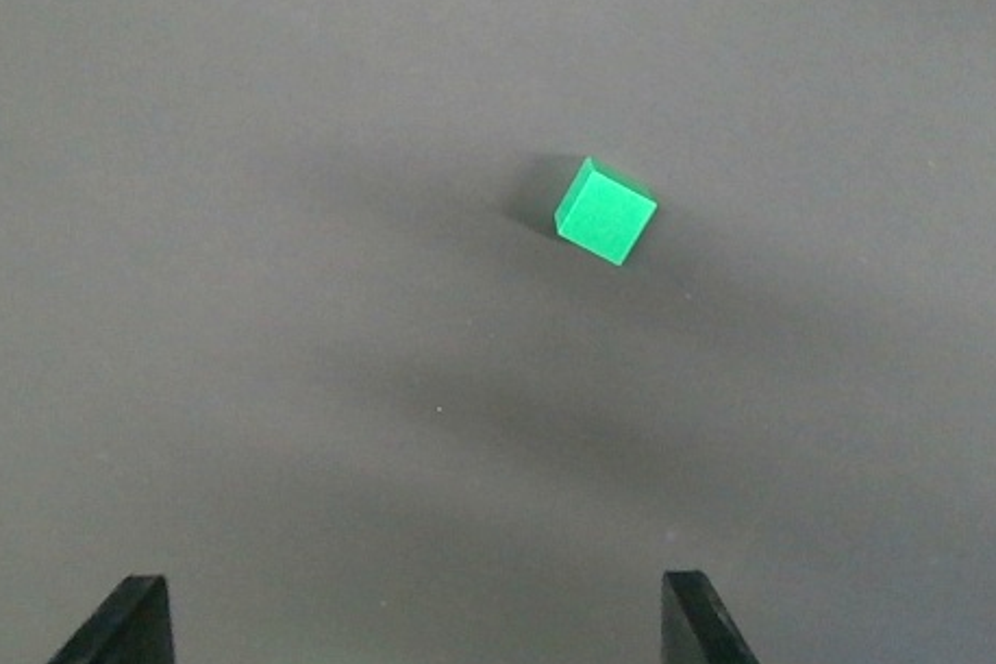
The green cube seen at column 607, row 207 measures 4.1cm across.
